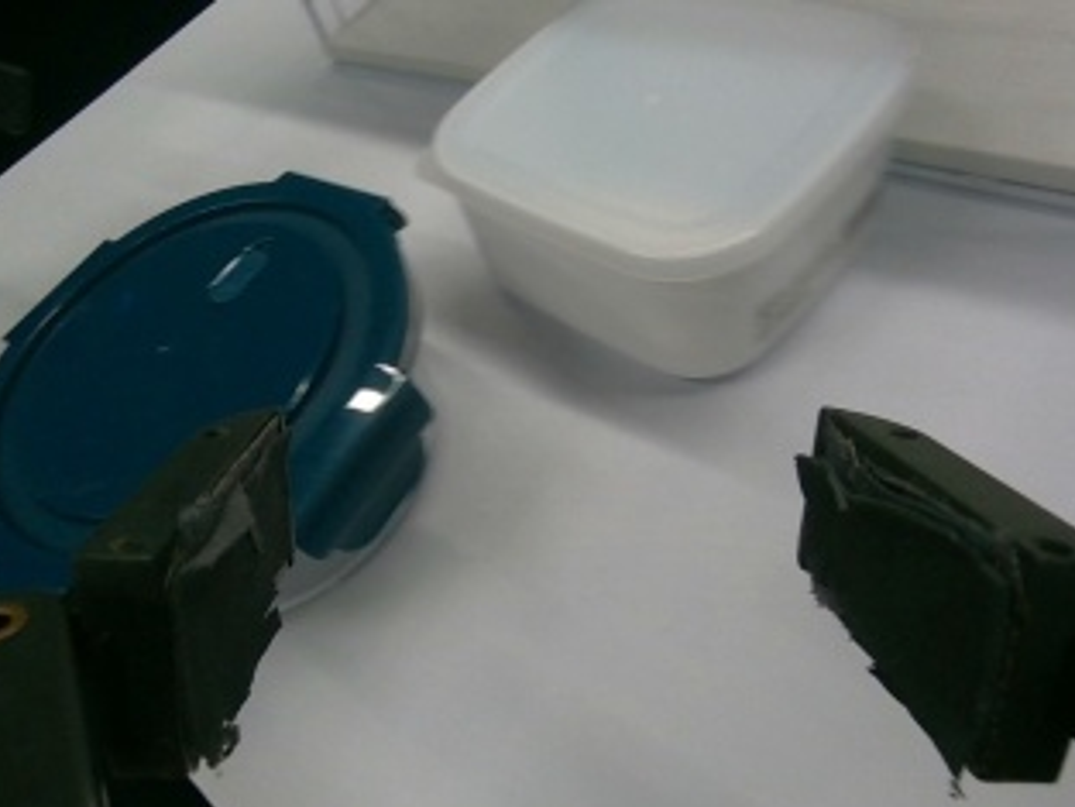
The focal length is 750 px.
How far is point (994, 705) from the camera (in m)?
0.069
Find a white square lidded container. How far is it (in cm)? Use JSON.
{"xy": [692, 176], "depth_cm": 20.2}
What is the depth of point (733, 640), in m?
0.195
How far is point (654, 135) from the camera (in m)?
0.216
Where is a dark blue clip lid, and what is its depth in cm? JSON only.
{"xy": [183, 382], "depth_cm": 20.9}
